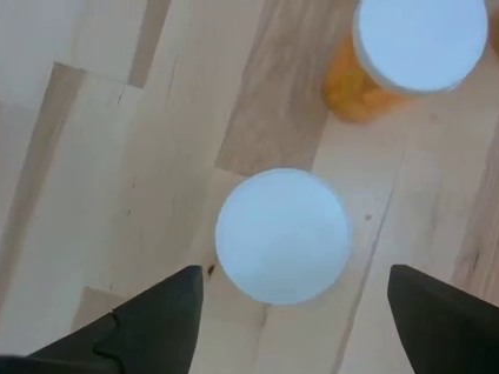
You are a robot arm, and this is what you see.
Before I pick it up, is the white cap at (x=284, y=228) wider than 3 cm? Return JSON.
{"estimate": true}
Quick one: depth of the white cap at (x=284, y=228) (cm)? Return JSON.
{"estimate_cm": 12.3}
